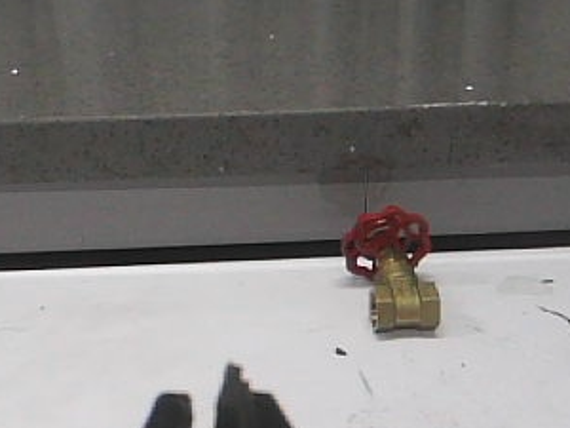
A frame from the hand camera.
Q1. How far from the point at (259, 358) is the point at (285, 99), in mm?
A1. roughly 173mm

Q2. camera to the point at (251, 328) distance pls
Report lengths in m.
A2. I'd say 0.507m.

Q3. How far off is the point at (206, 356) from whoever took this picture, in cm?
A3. The camera is 48.0cm from the point at (206, 356).

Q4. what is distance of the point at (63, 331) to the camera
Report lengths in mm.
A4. It's 500mm away.

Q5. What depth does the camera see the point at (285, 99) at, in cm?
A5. Depth: 57.3cm.

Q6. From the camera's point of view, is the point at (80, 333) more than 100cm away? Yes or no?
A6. no

